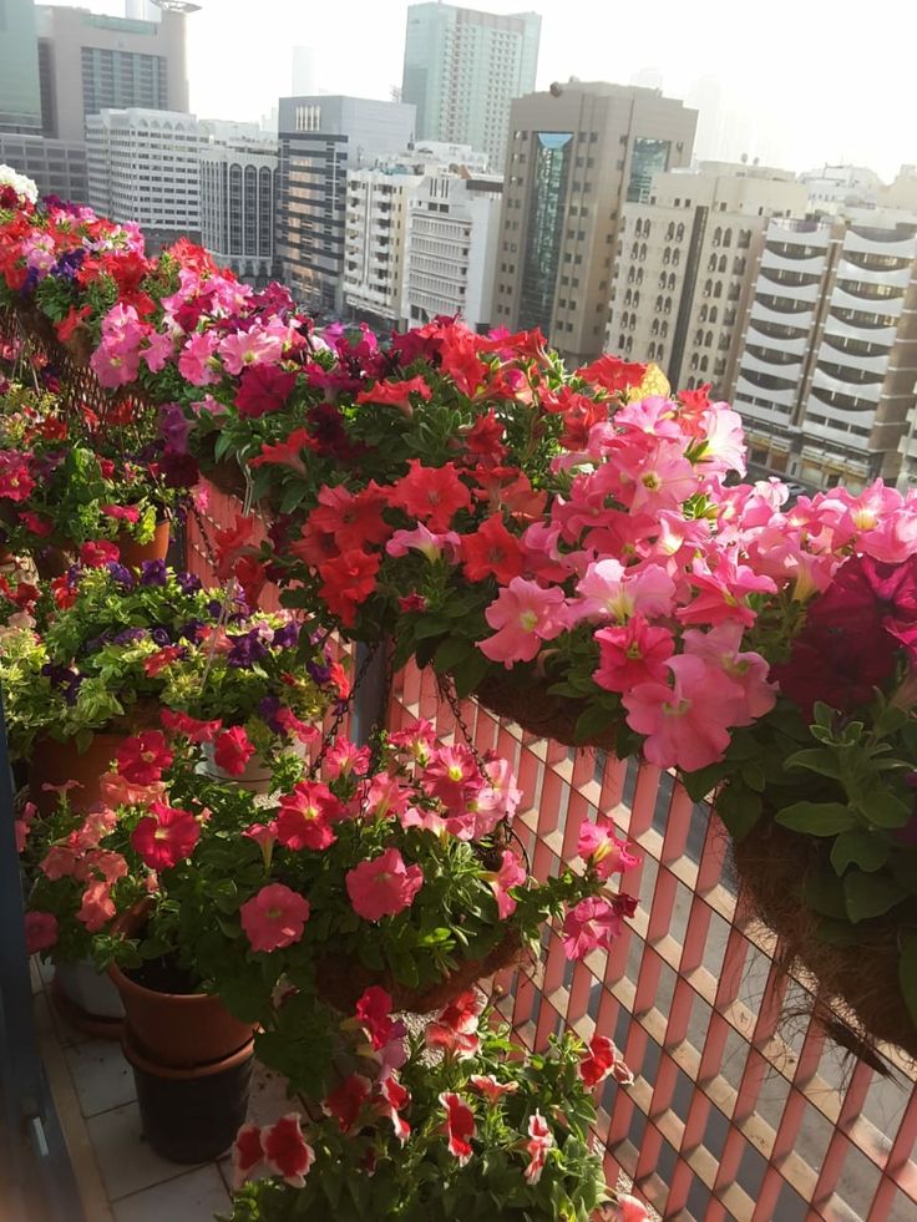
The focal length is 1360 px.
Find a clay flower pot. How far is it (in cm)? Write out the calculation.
Pixel: (172, 1009)
Edges: (112, 926), (214, 1061)
Span in the image = √((214 - 112)² + (1061 - 926)²) = 169 px
Actual span ≈ 26.7 cm
Distance = focal length · actual span / span in the image = 1360 · 26.7 / 169 = 214.9 cm
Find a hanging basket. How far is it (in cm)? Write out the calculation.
Pixel: (403, 997)
Edges: (320, 992), (522, 957)
Span in the image = √((522 - 320)² + (992 - 957)²) = 205 px
Actual span ≈ 29.1 cm
Distance = focal length · actual span / span in the image = 1360 · 29.1 / 205 = 193.1 cm
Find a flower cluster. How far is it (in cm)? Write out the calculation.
Pixel: (439, 1127)
Edges: (233, 1154), (629, 1079)
Span in the image = √((629 - 233)² + (1154 - 1079)²) = 403 px
Actual span ≈ 57.4 cm
Distance = focal length · actual span / span in the image = 1360 · 57.4 / 403 = 193.7 cm
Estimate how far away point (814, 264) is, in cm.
282.8
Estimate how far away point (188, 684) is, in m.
2.54
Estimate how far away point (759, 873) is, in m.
1.39
